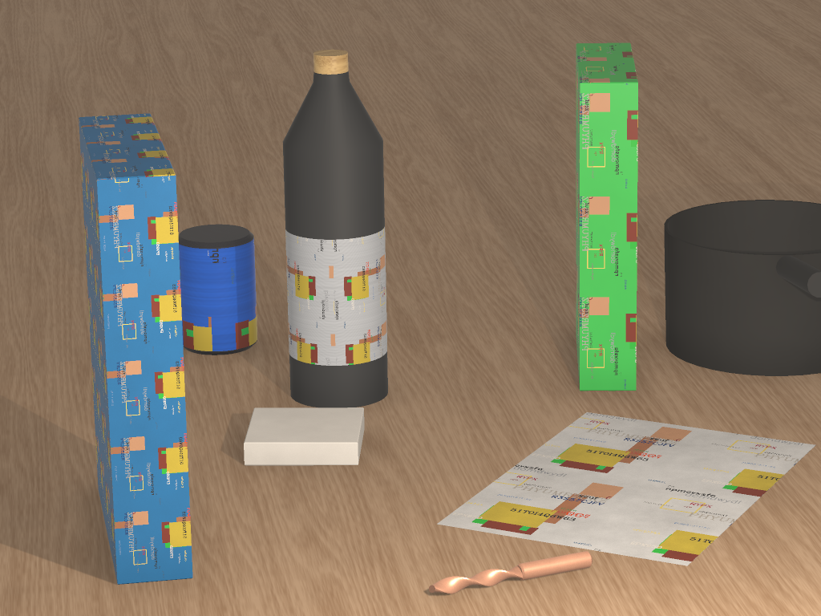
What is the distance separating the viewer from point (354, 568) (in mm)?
2058

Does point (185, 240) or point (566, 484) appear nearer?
point (566, 484)

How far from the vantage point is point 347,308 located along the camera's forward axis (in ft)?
7.848

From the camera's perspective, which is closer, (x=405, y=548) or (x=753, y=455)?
(x=405, y=548)

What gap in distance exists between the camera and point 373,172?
2374mm

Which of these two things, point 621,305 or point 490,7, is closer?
point 621,305

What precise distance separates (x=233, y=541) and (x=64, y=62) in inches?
75.33

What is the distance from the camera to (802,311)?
8.095ft

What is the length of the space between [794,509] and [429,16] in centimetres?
216.2

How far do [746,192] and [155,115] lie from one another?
0.850 m

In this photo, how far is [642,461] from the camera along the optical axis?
227.2 cm

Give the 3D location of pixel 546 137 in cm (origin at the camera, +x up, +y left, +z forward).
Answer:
(21.3, -17.0, 341.5)

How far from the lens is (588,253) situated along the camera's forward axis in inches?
95.11

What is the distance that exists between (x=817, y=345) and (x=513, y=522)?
46.5 centimetres

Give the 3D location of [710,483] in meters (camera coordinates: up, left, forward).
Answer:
(-0.142, -0.244, 2.220)

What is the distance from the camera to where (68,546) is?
2.111m

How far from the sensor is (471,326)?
2650mm
